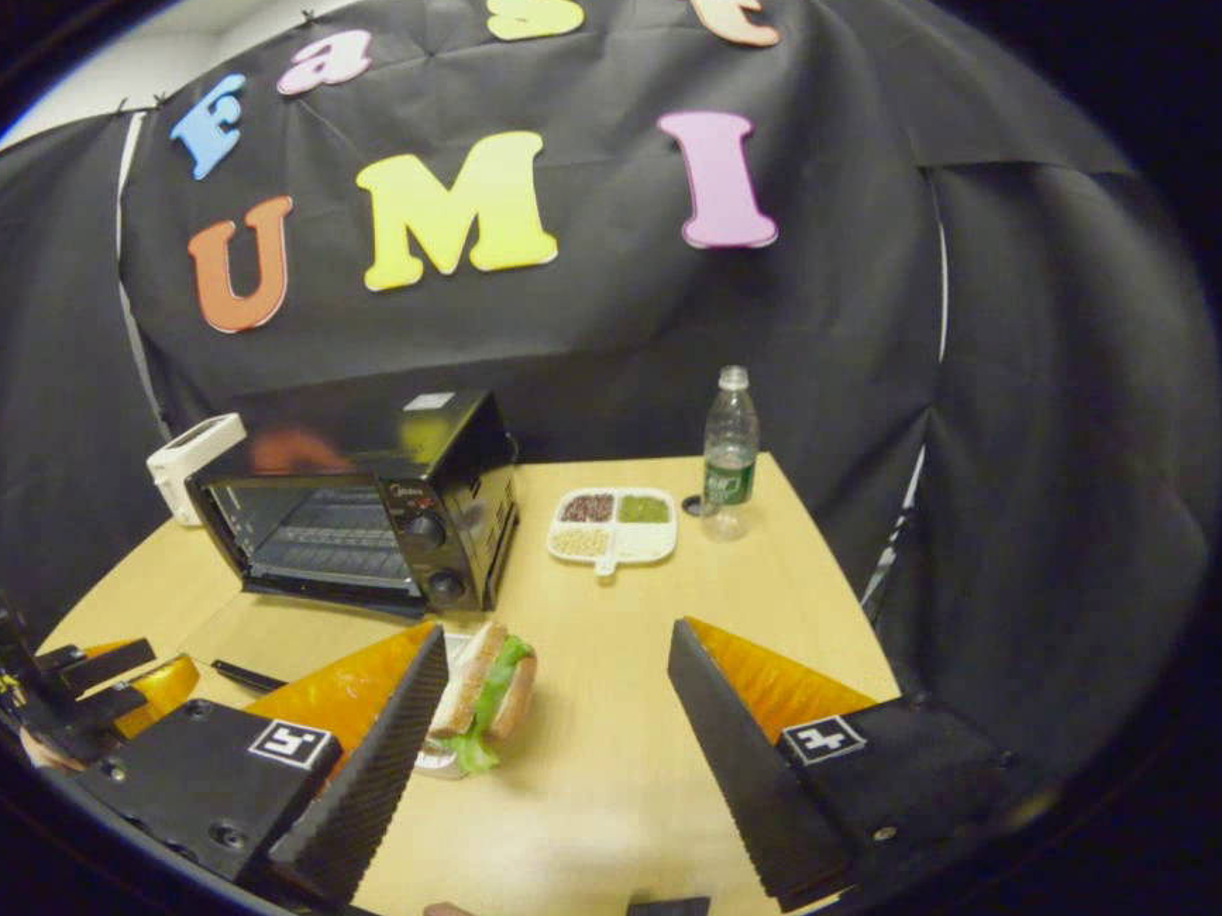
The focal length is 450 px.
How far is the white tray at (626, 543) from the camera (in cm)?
55.5
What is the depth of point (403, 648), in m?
0.12
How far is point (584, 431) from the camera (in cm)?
80.2
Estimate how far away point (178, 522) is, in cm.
70.3
